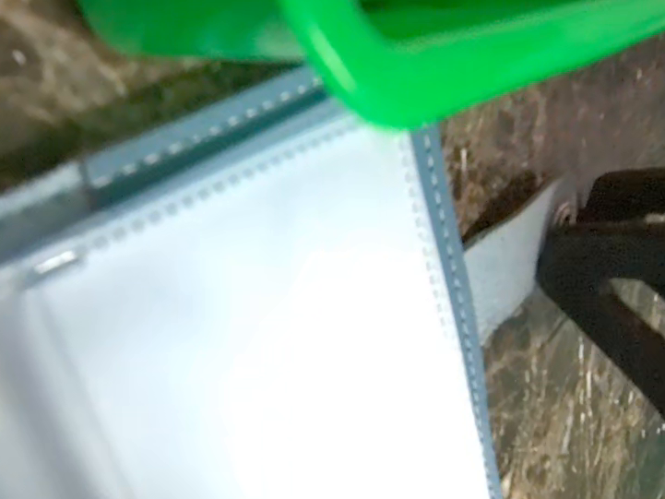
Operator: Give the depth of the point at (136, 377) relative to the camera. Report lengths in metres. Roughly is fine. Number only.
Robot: 0.07
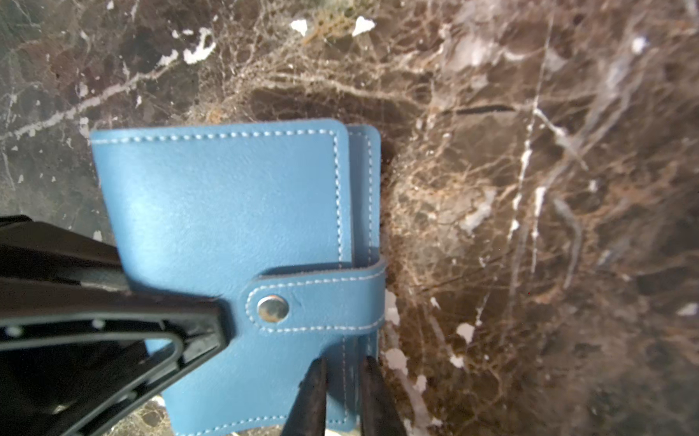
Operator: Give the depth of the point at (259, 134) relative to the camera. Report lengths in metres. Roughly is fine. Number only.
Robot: 0.07
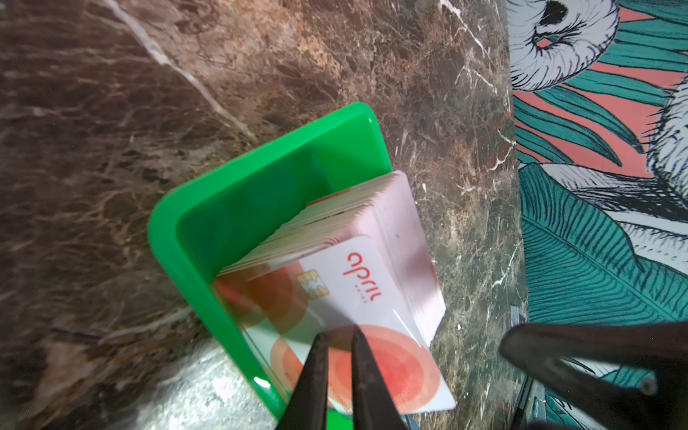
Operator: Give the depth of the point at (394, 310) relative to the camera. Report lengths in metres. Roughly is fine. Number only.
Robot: 0.08
